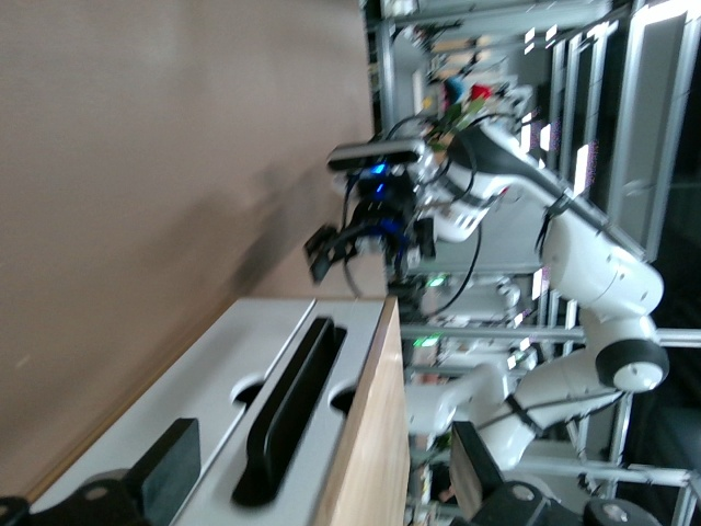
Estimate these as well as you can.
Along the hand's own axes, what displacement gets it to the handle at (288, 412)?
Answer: 1.5 inches to the left / 2.2 inches down / 5.6 inches forward
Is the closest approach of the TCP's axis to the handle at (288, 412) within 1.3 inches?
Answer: No
